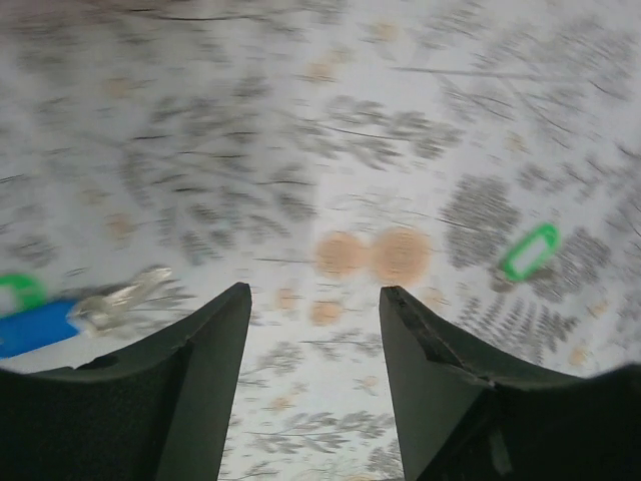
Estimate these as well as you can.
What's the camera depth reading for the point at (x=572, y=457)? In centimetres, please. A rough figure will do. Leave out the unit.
4
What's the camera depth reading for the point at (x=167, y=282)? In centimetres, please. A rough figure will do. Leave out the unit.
21
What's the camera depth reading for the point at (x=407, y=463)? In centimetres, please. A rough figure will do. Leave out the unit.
11
